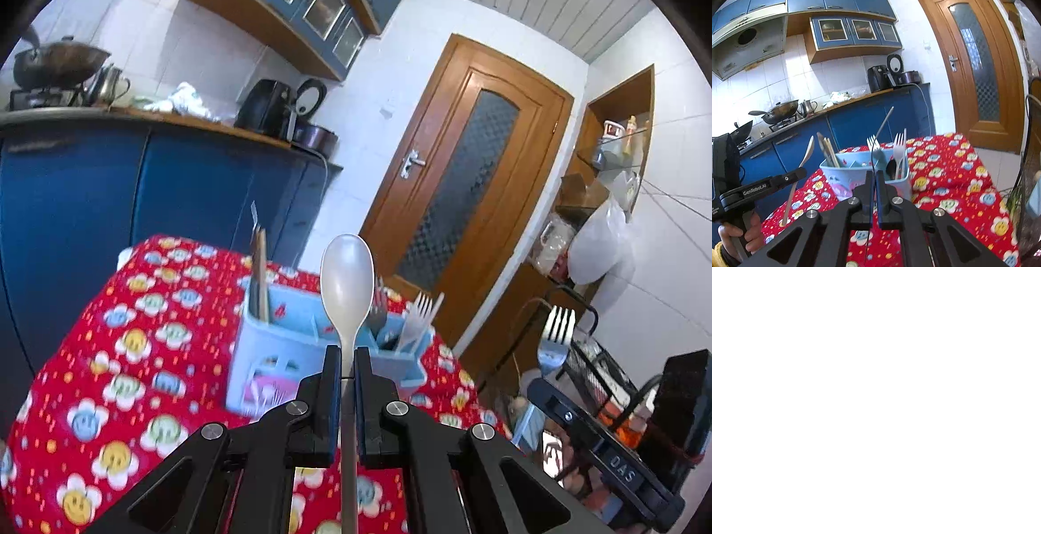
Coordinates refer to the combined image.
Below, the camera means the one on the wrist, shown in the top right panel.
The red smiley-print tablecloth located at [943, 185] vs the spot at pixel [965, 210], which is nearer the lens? The spot at pixel [965, 210] is closest.
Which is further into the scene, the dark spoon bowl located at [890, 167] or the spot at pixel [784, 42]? The spot at pixel [784, 42], I'd say.
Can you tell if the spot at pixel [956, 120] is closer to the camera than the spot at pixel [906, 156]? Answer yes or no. No
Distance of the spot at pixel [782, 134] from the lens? It's about 64 centimeters away.
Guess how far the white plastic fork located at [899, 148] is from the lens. I'd estimate 26 centimeters.
